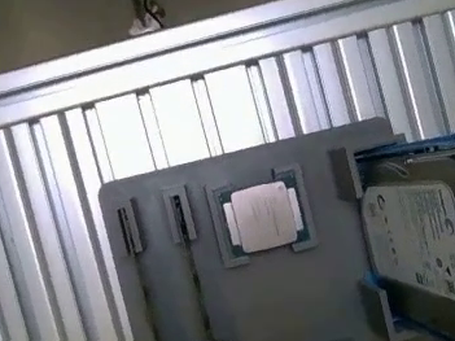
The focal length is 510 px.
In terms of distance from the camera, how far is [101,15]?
123.1 centimetres

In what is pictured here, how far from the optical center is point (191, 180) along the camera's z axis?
0.350 metres

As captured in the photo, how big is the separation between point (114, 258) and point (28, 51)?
1.016 meters

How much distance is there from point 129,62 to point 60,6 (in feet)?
3.230

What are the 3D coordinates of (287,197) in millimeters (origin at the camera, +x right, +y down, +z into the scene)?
(39, 18, 341)

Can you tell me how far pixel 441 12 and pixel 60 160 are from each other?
0.289 metres

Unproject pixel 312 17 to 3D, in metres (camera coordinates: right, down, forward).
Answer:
(0.060, -0.109, 0.378)

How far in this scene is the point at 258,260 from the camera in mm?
352

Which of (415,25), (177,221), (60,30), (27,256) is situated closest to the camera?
(177,221)

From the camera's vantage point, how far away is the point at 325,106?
14.57 inches

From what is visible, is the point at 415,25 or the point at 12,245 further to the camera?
the point at 415,25

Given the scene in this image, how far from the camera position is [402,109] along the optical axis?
0.374 m

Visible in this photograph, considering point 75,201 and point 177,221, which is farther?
point 75,201

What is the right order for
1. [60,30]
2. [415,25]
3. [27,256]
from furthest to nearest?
[60,30], [415,25], [27,256]

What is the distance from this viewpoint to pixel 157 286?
1.133ft

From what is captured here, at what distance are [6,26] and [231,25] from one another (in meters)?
1.035

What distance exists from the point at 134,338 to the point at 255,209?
123 mm

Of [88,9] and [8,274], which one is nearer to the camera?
[8,274]

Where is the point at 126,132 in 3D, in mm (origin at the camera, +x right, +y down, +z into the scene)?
(-71, -26, 356)

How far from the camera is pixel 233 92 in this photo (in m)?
0.364

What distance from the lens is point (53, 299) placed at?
34.8 cm

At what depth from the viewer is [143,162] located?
1.167 feet
